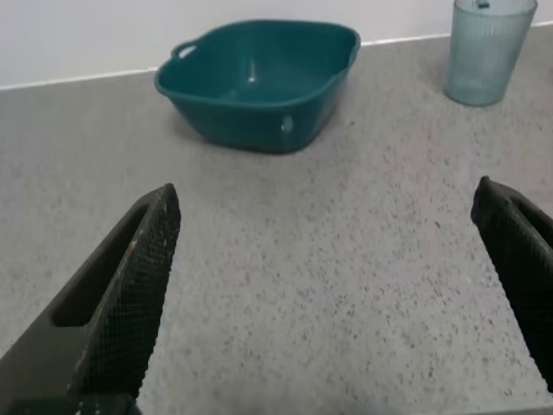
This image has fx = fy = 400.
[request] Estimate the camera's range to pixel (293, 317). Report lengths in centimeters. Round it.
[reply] Somewhere near 30 centimeters.
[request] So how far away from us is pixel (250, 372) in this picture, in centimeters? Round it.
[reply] Roughly 27 centimeters.
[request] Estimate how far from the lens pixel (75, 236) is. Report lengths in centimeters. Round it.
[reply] Maybe 39 centimeters.
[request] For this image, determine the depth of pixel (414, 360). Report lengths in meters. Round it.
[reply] Depth: 0.26 meters.
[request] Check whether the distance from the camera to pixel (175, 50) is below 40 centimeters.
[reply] no
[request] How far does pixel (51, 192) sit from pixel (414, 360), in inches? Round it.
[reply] Somewhere around 16 inches.
